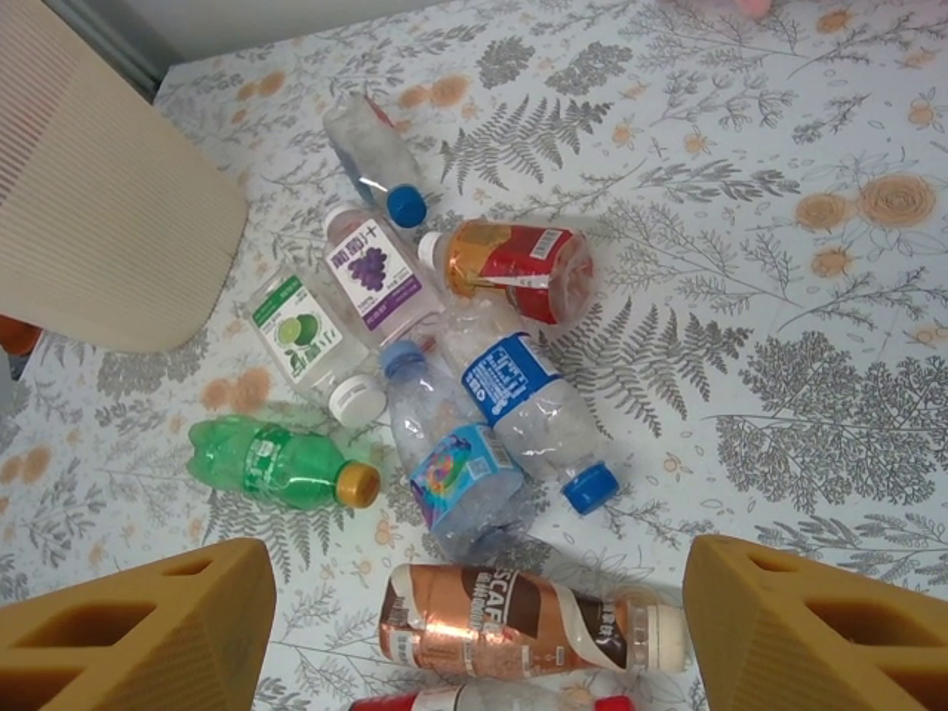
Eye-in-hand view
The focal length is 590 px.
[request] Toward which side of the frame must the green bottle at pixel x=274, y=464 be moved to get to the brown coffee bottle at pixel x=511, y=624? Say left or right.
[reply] right
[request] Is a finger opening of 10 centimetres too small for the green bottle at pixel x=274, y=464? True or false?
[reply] false
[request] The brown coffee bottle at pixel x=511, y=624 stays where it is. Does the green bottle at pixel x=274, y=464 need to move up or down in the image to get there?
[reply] down
